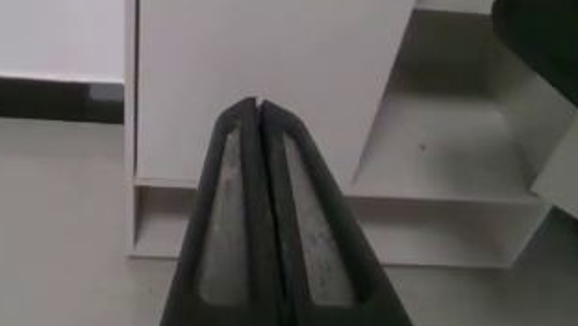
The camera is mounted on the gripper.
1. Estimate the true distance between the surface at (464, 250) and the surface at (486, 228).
Around 5.8 cm
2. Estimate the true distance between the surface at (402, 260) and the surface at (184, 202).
Around 32.7 cm
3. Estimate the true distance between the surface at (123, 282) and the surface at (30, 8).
Around 41.4 cm
